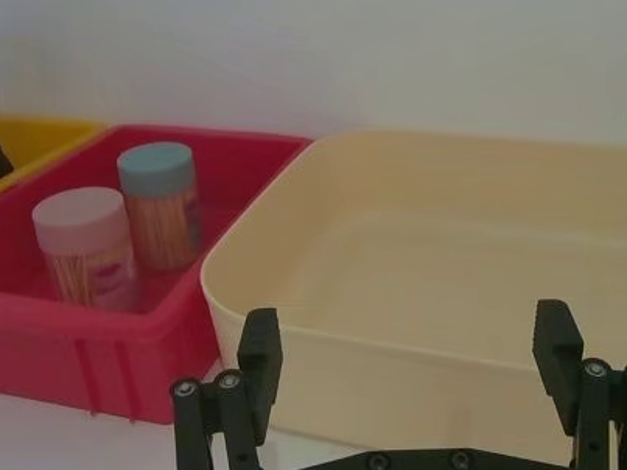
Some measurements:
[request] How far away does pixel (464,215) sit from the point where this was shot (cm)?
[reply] 47.5cm.
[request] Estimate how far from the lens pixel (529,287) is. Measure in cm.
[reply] Roughly 41.1cm.
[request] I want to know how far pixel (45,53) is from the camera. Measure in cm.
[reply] Around 57.4cm.
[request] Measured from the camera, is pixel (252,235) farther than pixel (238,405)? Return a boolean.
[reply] true
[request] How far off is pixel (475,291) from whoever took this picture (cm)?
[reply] Approximately 41.2cm.
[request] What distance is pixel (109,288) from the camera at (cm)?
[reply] It's 36.9cm away.
